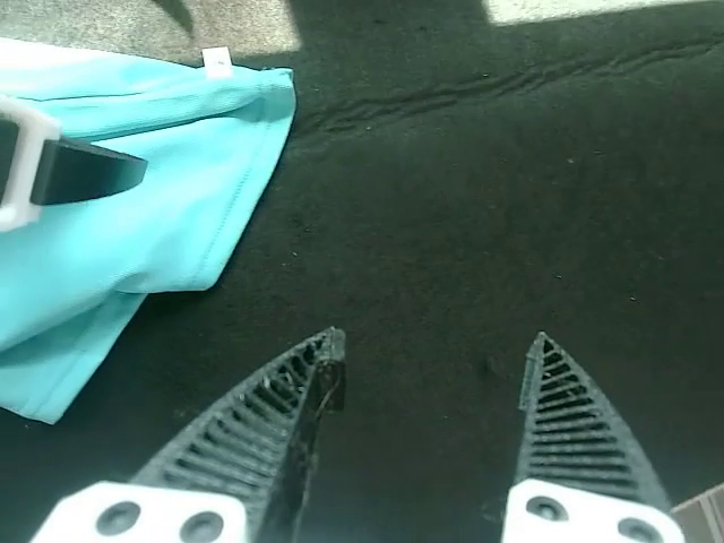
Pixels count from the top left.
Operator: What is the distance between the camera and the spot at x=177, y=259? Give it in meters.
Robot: 0.291
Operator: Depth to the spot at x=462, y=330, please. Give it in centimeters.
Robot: 32.2
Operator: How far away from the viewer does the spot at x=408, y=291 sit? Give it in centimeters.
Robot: 32.0
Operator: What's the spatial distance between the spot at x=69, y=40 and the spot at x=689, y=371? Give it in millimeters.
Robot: 446
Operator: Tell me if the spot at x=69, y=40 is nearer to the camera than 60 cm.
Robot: yes
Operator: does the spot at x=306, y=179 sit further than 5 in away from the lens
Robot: yes
